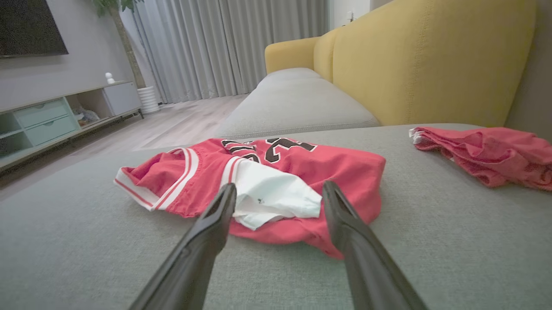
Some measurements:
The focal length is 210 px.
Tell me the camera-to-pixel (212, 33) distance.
About 327cm.
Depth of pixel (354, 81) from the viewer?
About 99cm.
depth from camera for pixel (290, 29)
About 319cm.
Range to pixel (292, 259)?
About 20cm.
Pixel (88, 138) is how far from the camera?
About 231cm.
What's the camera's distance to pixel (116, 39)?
About 282cm.
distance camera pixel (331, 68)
About 158cm.
